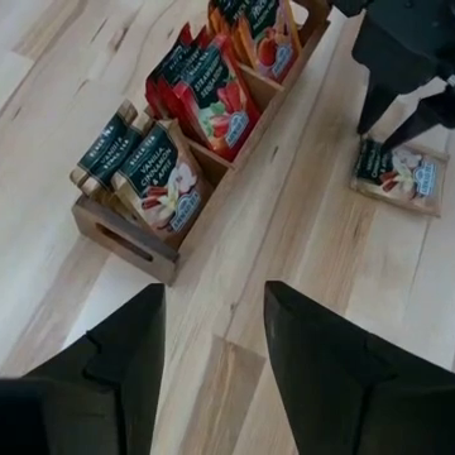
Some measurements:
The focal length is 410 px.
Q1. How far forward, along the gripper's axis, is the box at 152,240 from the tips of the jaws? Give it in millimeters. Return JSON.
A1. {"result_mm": 124}

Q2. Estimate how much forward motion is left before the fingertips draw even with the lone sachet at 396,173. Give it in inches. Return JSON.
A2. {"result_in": 9.5}

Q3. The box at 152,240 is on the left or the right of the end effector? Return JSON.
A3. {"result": "left"}

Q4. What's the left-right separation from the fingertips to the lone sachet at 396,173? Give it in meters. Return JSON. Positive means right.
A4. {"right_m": 0.169}

